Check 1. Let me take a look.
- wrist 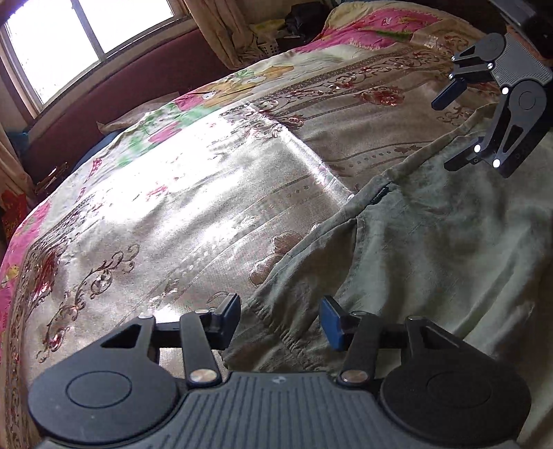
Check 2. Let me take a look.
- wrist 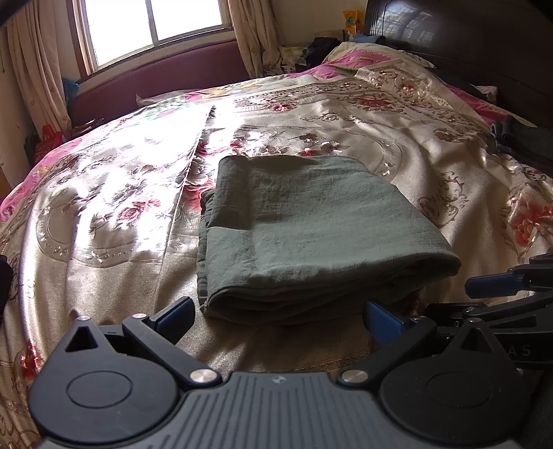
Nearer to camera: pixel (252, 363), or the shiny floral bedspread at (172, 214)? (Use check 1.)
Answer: pixel (252, 363)
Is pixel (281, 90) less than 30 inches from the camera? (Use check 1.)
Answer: yes
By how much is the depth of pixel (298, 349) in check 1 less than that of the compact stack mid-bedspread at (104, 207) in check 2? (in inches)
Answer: 7.5
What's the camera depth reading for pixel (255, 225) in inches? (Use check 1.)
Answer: 10.1
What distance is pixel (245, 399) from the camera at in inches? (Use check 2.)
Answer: 2.0
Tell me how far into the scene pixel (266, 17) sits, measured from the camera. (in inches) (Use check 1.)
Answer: 56.1
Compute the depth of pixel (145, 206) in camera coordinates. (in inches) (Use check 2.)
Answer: 13.4
